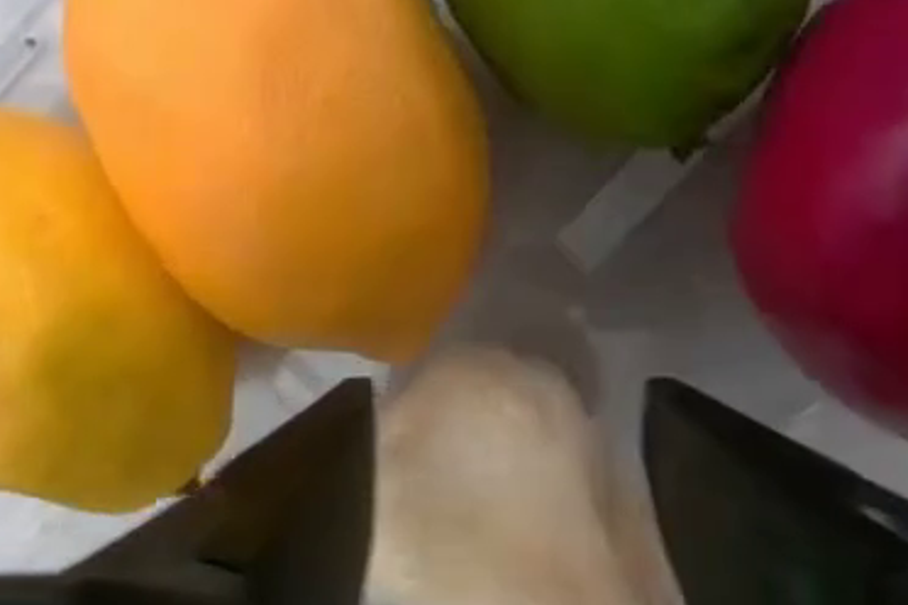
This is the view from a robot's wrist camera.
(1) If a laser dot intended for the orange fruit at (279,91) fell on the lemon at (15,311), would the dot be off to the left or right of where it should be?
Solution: Left
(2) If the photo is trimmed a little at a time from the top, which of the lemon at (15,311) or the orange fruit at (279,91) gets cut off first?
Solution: The orange fruit
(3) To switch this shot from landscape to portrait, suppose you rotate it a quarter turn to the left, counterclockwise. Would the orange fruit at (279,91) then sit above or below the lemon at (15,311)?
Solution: Above
